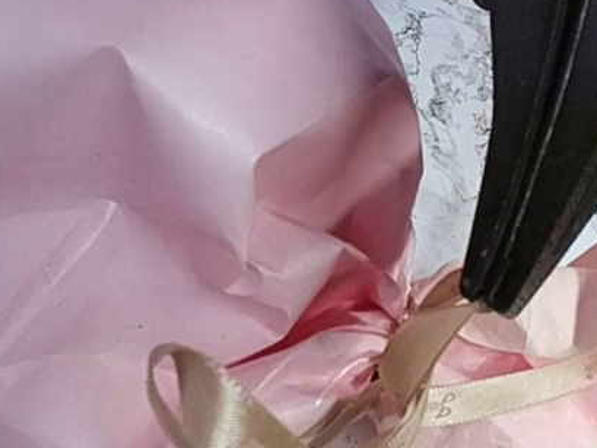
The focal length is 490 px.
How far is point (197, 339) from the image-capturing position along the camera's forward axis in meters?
0.116

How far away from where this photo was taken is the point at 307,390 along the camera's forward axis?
0.387 feet

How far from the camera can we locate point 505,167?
0.261ft

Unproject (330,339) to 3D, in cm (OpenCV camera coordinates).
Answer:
(0.8, 3.0, 12.5)

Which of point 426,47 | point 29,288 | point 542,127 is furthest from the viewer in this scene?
point 426,47

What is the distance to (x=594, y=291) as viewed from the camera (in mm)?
137

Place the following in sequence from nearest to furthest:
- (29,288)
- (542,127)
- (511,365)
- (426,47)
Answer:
1. (542,127)
2. (29,288)
3. (511,365)
4. (426,47)

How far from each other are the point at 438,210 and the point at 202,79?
0.590 ft

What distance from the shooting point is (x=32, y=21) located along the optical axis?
0.254 ft

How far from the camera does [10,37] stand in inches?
3.00

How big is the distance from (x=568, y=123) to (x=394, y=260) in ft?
0.239

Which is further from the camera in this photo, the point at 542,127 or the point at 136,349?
the point at 136,349

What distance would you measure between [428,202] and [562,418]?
146 mm

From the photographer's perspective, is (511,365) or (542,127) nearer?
(542,127)

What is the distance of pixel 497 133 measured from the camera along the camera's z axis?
3.16 inches

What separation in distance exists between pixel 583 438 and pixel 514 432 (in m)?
0.027

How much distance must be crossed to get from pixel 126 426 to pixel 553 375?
0.354 ft

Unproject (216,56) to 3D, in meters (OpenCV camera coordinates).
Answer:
(-0.017, -0.034, 0.095)

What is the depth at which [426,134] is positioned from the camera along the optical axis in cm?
28.5

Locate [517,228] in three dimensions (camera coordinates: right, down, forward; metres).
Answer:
(0.038, 0.001, 0.080)

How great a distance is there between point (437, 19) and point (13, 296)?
0.410 metres

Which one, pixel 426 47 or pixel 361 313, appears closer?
pixel 361 313

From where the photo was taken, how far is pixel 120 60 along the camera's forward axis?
0.084 meters
